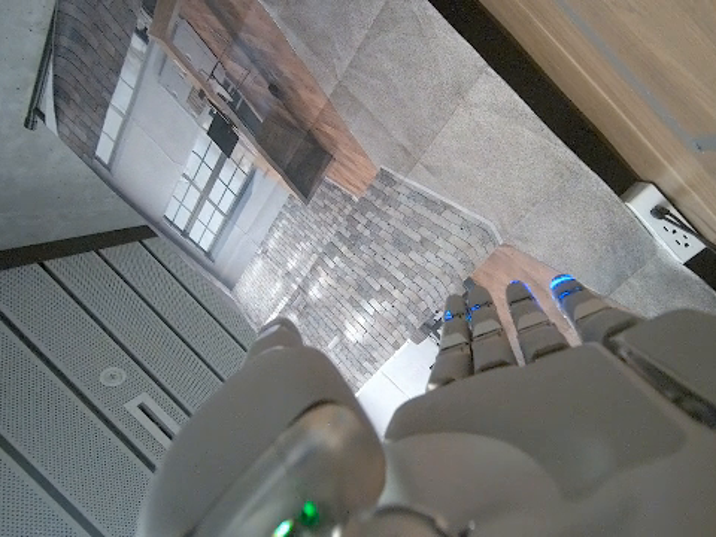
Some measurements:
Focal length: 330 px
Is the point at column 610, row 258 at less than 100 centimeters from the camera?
Yes

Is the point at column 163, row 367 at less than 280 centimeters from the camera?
Yes

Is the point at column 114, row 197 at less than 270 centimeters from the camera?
Yes

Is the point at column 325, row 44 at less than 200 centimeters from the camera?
Yes

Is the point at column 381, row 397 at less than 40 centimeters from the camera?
No

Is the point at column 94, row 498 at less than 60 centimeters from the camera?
No

